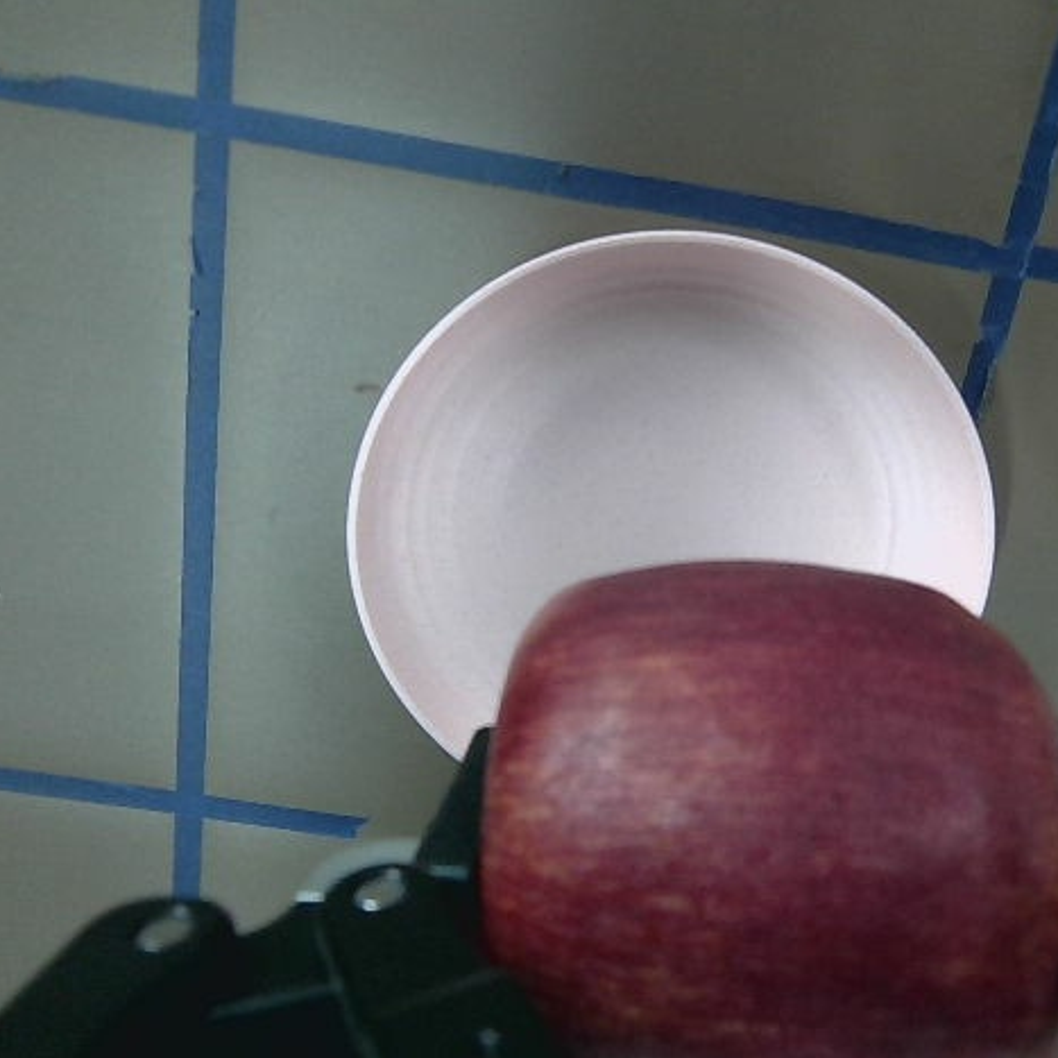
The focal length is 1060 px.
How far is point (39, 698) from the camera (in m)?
0.366
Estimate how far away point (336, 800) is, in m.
0.382
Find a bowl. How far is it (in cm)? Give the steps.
Position in the image: (653, 397)
Edges: (349, 547), (947, 379)
Span in pixels = √((947 - 349)² + (547 - 379)²) = 621 px
Physical span ≈ 18.4 cm
Depth = focal length × physical span / span in pixels = 1060 × 18.4 / 621 = 31.4 cm
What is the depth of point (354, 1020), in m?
0.085
